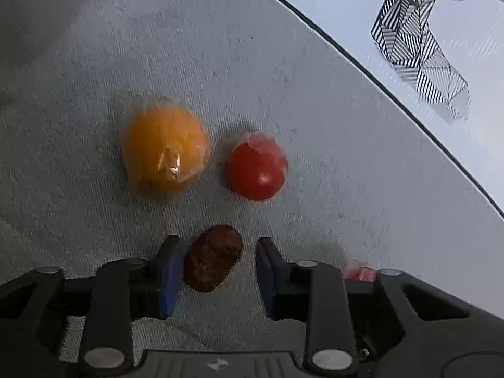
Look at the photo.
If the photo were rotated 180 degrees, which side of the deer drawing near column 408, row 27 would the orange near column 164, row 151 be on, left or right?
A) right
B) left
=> A)
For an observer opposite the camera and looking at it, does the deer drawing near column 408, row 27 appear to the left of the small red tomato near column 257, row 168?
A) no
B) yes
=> B)
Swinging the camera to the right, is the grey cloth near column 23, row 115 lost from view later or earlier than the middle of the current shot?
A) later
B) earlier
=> B)
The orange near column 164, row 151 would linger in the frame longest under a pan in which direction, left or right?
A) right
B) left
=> B)
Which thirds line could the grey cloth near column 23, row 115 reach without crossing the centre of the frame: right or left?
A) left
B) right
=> A)
